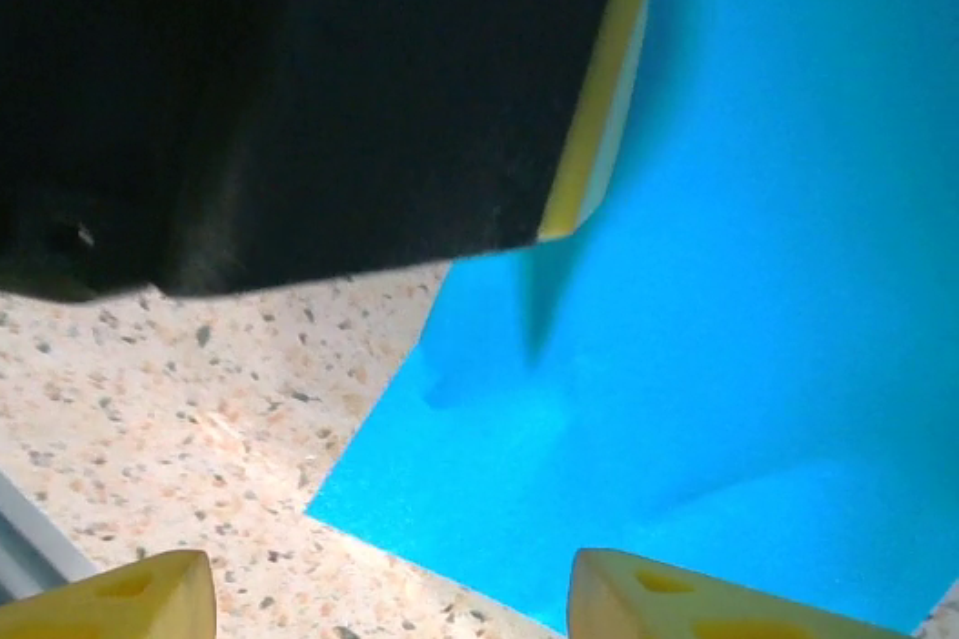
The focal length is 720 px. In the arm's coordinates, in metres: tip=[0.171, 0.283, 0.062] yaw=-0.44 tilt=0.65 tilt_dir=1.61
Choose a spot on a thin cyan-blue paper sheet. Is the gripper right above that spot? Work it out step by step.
Thin cyan-blue paper sheet: at (706, 383)
Spot straight below the gripper: (475, 522)
Error right in the image ≈ 0.044 m
Error up in the image ≈ 0.027 m
Image right, in the arm's axes = (cos(yaw), sin(yaw)) = (cos(-0.44), sin(-0.44)) = (0.905, -0.426)
Image up, in the arm's axes = (-sin(yaw), cos(yaw)) = (0.426, 0.905)
Move = error right · image right + error up · image up = 0.044 · (0.905, -0.426) + 0.027 · (0.426, 0.905) = (0.051, 0.006) m
Goal = tip + move = (0.171, 0.283) + (0.051, 0.006) = (0.222, 0.289) m
Distance to move = √(0.051² + 0.006²) = 0.051 m
Lined up (within 0.02 m)? 0.051 ≥ 0.02, so no
